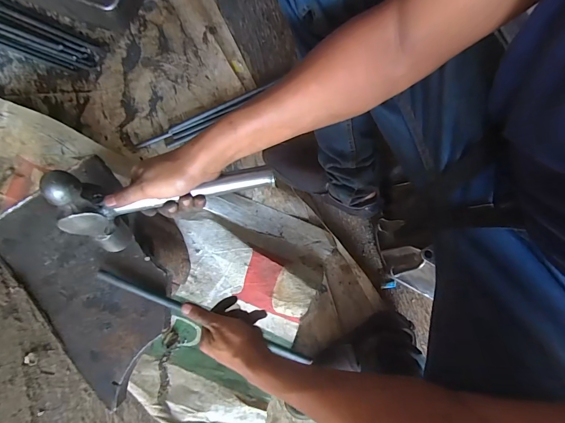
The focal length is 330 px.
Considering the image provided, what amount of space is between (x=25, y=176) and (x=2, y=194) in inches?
2.52

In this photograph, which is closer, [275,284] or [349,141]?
[349,141]

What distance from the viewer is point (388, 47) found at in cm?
30.6

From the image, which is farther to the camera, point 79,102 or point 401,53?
point 79,102

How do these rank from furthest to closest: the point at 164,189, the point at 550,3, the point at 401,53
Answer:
1. the point at 164,189
2. the point at 401,53
3. the point at 550,3

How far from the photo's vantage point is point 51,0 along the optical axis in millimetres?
768

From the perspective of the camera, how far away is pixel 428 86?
361 millimetres

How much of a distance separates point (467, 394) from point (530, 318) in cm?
11.9

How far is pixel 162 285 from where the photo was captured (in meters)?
0.455

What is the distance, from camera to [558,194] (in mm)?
240

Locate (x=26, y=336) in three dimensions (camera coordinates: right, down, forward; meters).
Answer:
(-0.506, 0.248, 0.649)

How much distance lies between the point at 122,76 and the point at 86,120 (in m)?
0.135

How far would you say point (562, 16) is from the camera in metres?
0.194

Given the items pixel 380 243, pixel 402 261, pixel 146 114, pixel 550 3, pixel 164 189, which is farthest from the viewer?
pixel 146 114

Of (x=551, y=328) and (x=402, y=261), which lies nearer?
(x=551, y=328)

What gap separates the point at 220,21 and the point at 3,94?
21.08 inches

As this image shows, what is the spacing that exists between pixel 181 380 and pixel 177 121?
0.543m

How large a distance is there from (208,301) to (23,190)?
17.39 inches

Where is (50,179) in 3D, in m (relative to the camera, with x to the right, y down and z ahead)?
(-0.235, -0.032, 0.332)

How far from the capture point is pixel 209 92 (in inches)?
30.14

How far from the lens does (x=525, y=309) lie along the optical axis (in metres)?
0.330

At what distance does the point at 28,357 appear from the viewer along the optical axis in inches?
25.11

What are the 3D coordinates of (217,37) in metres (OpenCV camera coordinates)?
(-0.156, -0.417, 0.785)
